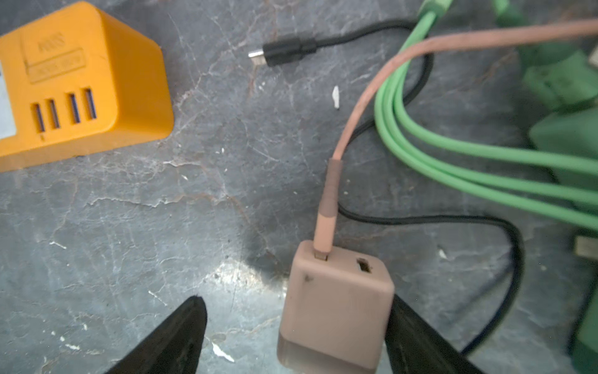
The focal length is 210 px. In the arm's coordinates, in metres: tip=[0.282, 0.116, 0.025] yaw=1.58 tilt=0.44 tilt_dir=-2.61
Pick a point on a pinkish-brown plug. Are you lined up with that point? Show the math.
Pinkish-brown plug: at (336, 304)
Where the gripper would land: (289, 304)
Error right in the image ≈ 0.020 m
Error up in the image ≈ 0.012 m
Image right, in the arm's axes = (cos(yaw), sin(yaw)) = (cos(1.58), sin(1.58)) = (-0.009, 1.000)
Image up, in the arm's axes = (-sin(yaw), cos(yaw)) = (-1.000, -0.009)
Move = error right × image right + error up × image up = 0.020 × (-0.009, 1.000) + 0.012 × (-1.000, -0.009) = (-0.012, 0.020) m
New position = tip + move = (0.282, 0.116) + (-0.012, 0.020) = (0.270, 0.136) m
Distance to move = √((-0.012)² + 0.020²) = 0.023 m
Lined up (within 0.02 m)? 0.023 ≥ 0.02, so no
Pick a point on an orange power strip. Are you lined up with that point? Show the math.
Orange power strip: at (81, 81)
Where the gripper would land: (289, 304)
Error right in the image ≈ -0.087 m
Error up in the image ≈ 0.093 m
Image right, in the arm's axes = (cos(yaw), sin(yaw)) = (cos(1.58), sin(1.58)) = (-0.009, 1.000)
Image up, in the arm's axes = (-sin(yaw), cos(yaw)) = (-1.000, -0.009)
Move = error right × image right + error up × image up = -0.087 × (-0.009, 1.000) + 0.093 × (-1.000, -0.009) = (-0.092, -0.088) m
New position = tip + move = (0.282, 0.116) + (-0.092, -0.088) = (0.190, 0.028) m
Distance to move = √((-0.092)² + (-0.088)²) = 0.127 m
Lined up (within 0.02 m)? 0.127 ≥ 0.02, so no
